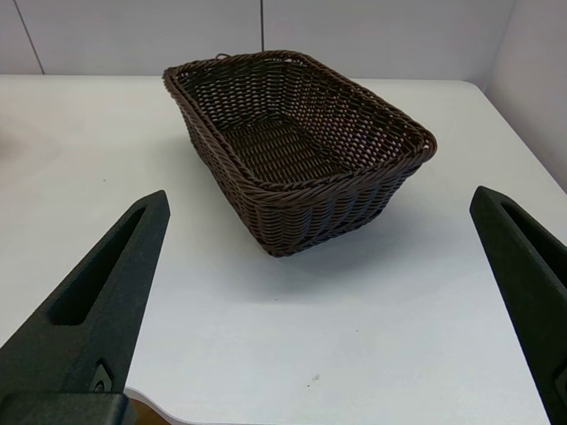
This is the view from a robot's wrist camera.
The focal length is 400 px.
Give me the depth of pixel 445,194.
a: 497 mm
b: 265 mm
c: 931 mm
d: 141 mm
Answer: a
How far off is pixel 207,264 from whoever took this picture?
a: 777 mm
b: 388 mm
c: 3108 mm
d: 1554 mm
Answer: b
Tell me how far into the scene pixel 69,110 sits, measured from the camera.
a: 640 mm
b: 1263 mm
Answer: a
Is the camera closer to pixel 53,157 than to pixel 100,24?
a: No
b: Yes
Answer: b
Tell me the distance from the viewpoint to pixel 528,136.
a: 631 mm
b: 443 mm
Answer: a
How far does pixel 148,120 lie from the point of view of this shot?
a: 617 mm
b: 929 mm
Answer: a
What's the straight distance from pixel 148,120 over to pixel 528,136?
a: 599 mm
b: 927 mm
Answer: a
